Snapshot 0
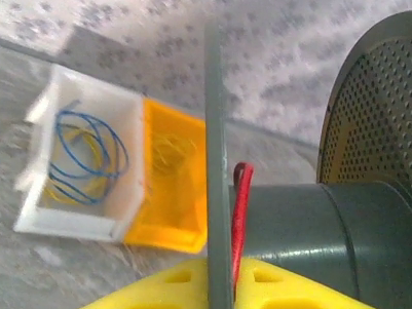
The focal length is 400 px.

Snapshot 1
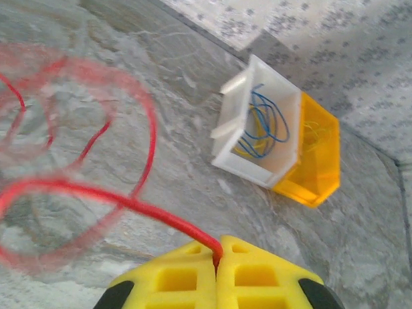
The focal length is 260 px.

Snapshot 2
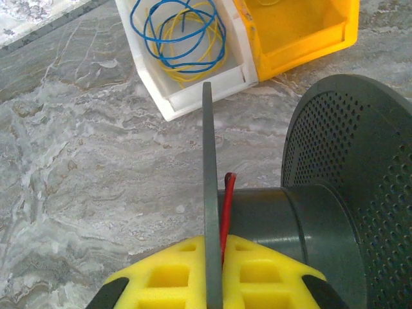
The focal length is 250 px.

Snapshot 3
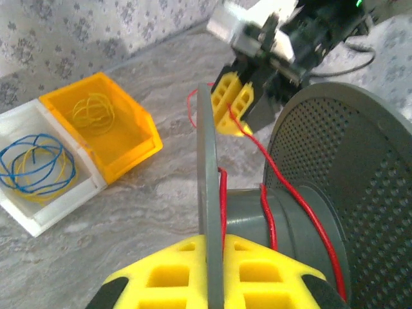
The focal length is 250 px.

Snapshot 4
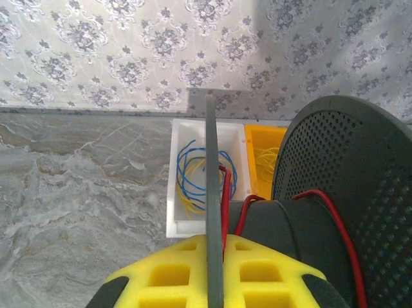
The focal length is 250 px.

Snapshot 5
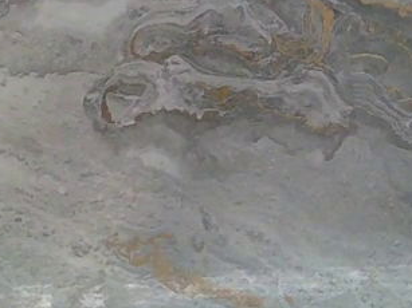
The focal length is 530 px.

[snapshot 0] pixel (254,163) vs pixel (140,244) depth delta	268 mm
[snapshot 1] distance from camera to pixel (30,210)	274 mm
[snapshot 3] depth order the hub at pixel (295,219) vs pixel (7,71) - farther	pixel (7,71)
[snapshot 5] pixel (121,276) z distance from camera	219 mm
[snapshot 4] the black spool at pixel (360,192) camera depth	106 mm
